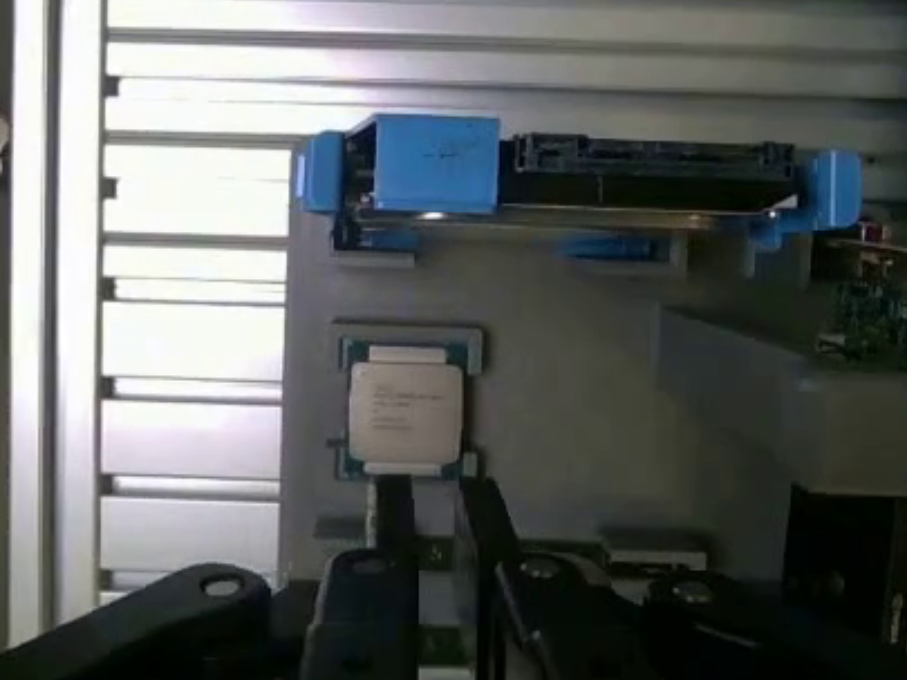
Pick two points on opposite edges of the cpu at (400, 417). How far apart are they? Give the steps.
Physical size ≈ 4.3 cm
Edge pixels: (348, 417), (462, 417)
Size in pixels = 462 - 348 = 114 px
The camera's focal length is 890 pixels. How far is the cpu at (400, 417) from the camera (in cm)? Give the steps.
Depth = focal length × physical size / size in pixels = 890 × 4.3 / 114 = 33.6 cm
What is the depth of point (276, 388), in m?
0.352
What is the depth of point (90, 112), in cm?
34.6
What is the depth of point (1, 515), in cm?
120.3
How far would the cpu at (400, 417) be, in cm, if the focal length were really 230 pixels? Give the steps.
Depth = focal length × physical size / size in pixels = 230 × 4.3 / 114 = 8.7 cm
